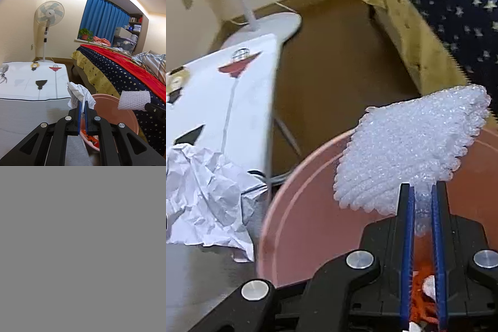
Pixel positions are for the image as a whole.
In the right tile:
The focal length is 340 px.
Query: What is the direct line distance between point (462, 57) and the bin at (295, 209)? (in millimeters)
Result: about 218mm
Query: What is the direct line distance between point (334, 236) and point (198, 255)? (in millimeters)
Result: about 144mm
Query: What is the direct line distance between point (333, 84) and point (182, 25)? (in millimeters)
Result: about 662mm
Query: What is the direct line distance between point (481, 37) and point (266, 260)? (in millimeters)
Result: about 262mm
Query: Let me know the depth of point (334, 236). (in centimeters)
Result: about 35.8cm
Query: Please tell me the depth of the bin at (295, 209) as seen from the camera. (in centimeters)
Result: about 32.0cm
